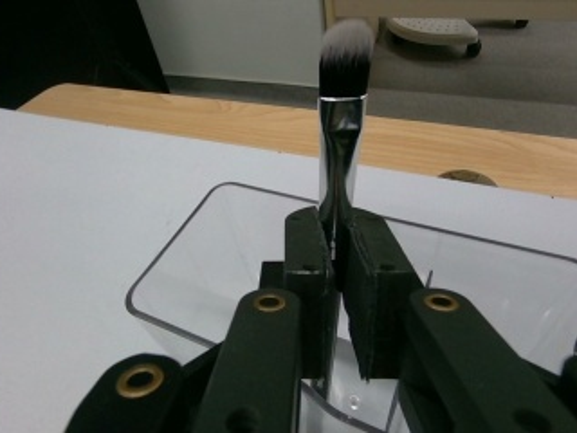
The estimated depth of the brush at (339, 136) from the camera is 0.090 m.
The estimated depth of pixel (311, 228) from the camera is 0.098 m.
The distance separating pixel (374, 125) and the brush at (339, 136) is roughly 0.295 m.
From the lens, pixel (549, 116) is about 1.258 m away.
Pixel (71, 114) appears at a camera distance of 0.478 m.
